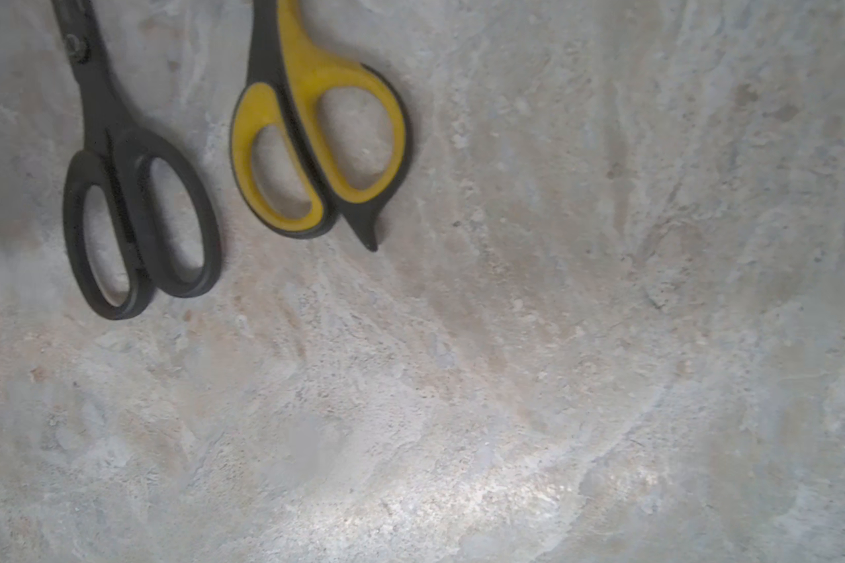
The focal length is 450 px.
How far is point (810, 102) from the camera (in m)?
0.14
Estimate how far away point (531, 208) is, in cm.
16.1
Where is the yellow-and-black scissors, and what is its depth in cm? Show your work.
Location: (292, 73)
Edge pixels: (246, 85), (392, 88)
Span in pixels = √((392 - 246)² + (88 - 85)²) = 146 px
Real span ≈ 5.5 cm
Depth = focal length × real span / span in pixels = 450 × 5.5 / 146 = 17.0 cm
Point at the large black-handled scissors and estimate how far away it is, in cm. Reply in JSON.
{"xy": [115, 159], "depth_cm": 18.2}
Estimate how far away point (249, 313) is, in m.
0.19
